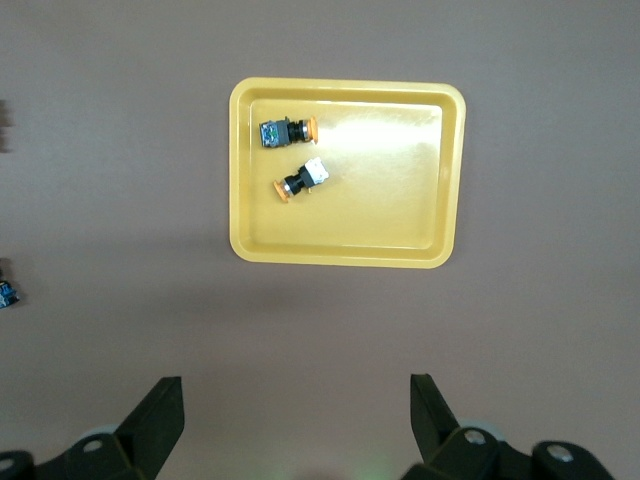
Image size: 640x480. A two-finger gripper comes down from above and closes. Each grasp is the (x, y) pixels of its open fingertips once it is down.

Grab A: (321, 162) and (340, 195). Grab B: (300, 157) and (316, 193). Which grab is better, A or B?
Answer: B

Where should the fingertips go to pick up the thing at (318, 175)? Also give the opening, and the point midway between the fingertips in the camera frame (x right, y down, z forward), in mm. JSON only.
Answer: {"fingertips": [[293, 164], [310, 195]], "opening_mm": 52, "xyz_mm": [-30, -92, 578]}

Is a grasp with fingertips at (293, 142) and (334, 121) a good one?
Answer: No

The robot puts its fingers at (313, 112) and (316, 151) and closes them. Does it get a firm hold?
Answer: Yes

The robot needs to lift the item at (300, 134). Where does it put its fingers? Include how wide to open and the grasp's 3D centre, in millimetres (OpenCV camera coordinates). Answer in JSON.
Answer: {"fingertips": [[288, 112], [291, 152]], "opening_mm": 57, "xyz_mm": [-47, -160, 566]}

